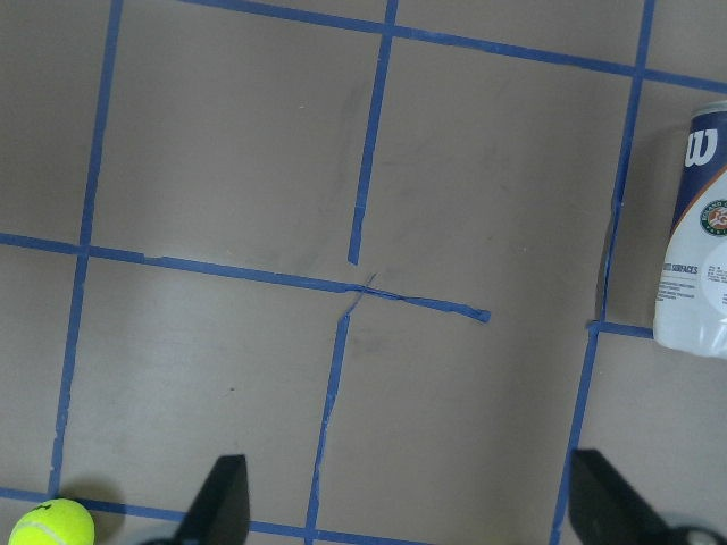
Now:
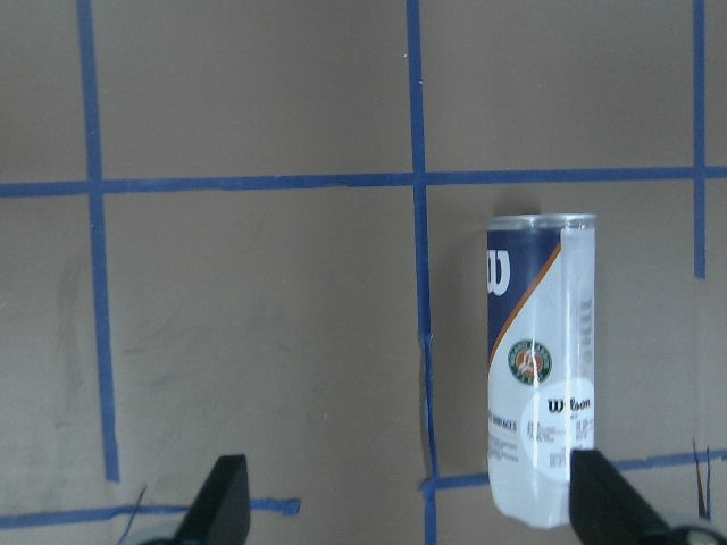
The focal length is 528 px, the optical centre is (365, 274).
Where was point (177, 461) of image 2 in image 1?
[403, 259]
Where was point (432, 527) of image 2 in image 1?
[590, 362]
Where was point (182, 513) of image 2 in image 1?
[398, 301]
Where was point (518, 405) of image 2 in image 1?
[702, 253]
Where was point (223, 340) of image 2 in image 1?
[458, 170]
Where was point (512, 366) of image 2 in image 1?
[704, 220]
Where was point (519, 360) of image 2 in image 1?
[711, 216]
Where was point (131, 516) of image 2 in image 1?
[360, 293]
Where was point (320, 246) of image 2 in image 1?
[549, 111]
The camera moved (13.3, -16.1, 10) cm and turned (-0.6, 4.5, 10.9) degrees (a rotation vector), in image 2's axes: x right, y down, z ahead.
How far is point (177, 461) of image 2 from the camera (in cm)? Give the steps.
Same point in image 1: (403, 259)
Lens distortion: small
With the camera's turn undone = (403, 259) rotated by (0.6, -4.5, -10.9) degrees = (358, 251)
Parallax in y = 251 - 461 = -210 px
Pixels from centre = 251 - 274 = -23 px
Depth = (focal length * move down - pixels from centre * move ahead) / parallax = (528 * (-16.1) - (-23) * 10) / (-210) = (-8500.8 - (-230)) / (-210) = -8270.8 / (-210) = 39.4 cm
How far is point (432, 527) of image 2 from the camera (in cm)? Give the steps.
Same point in image 1: (590, 362)
Lens distortion: small
With the camera's turn undone = (590, 362) rotated by (0.6, -4.5, -10.9) degrees = (554, 315)
Parallax in y = 315 - 527 = -212 px
Pixels from centre = 315 - 274 = 41 px
Depth = (focal length * move down - pixels from centre * move ahead) / parallax = (528 * (-16.1) - 41 * 10) / (-212) = (-8500.8 - 410) / (-212) = -8910.8 / (-212) = 42.0 cm
